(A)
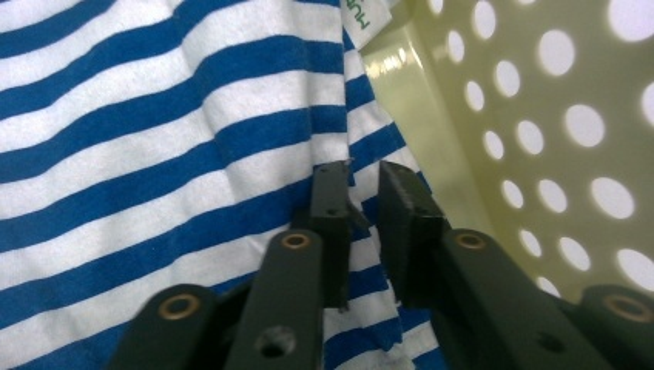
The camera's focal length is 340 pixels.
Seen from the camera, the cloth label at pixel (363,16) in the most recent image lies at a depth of 0.10 meters.
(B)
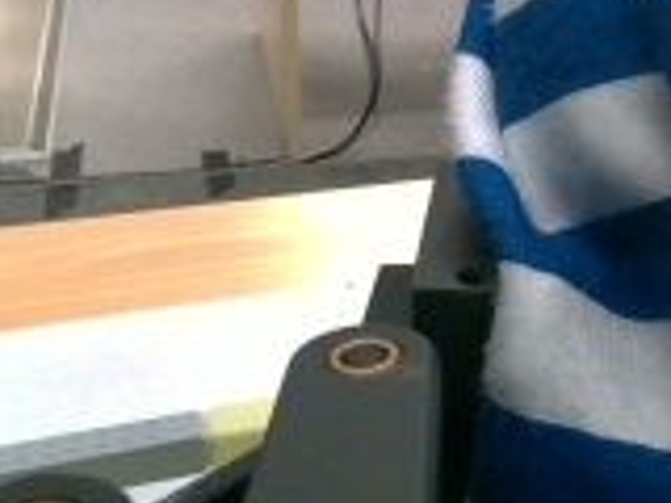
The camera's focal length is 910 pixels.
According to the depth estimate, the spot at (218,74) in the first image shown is 0.09 meters from the camera.
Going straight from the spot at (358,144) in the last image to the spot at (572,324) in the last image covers 1.71 meters.
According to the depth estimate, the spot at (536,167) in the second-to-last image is 0.08 meters from the camera.
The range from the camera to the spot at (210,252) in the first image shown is 0.08 meters.
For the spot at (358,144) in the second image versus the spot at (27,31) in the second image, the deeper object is the spot at (27,31) in the second image.
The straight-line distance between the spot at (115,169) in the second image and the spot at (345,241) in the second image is 1.35 meters.
